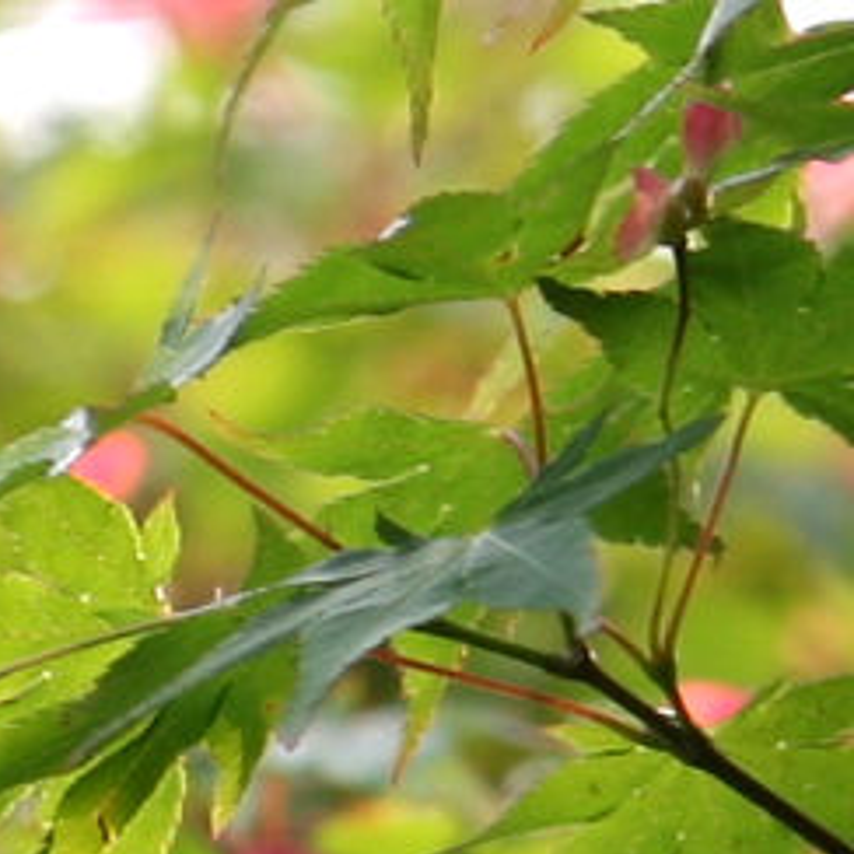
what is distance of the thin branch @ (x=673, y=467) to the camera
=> Approximately 15.1 inches.
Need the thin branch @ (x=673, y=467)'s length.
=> close to 1.3 inches
